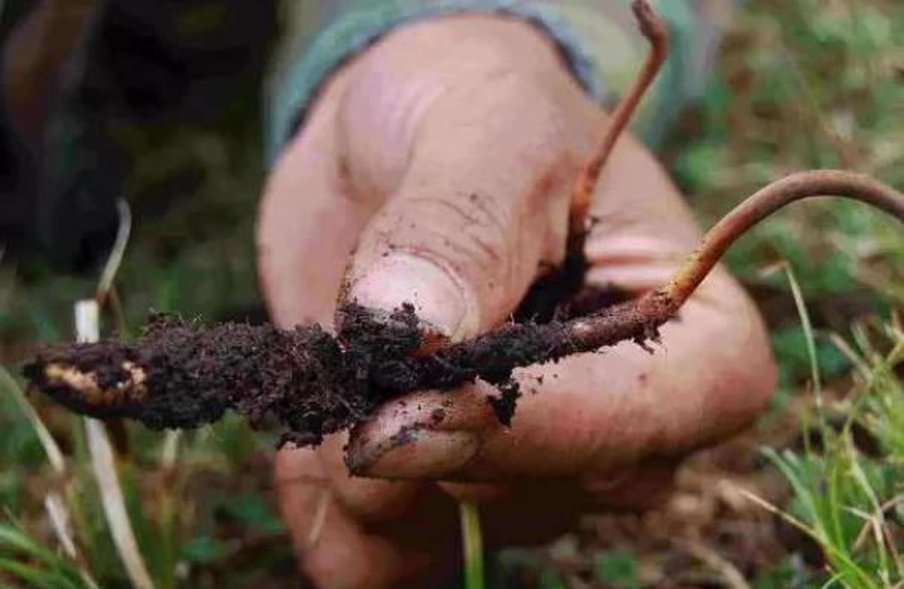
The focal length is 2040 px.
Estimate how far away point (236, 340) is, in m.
0.344
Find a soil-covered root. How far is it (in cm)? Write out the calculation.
Location: (310, 369)
Opposite edges: (33, 386), (654, 333)
Size in the image = sqrt((654 - 33)^2 + (386 - 333)^2) = 623 px
Actual size: about 10.5 cm
Distance = focal length * actual size / size in the image = 2040 * 10.5 / 623 = 34.4 cm
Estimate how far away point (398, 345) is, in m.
0.345
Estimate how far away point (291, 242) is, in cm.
49.9
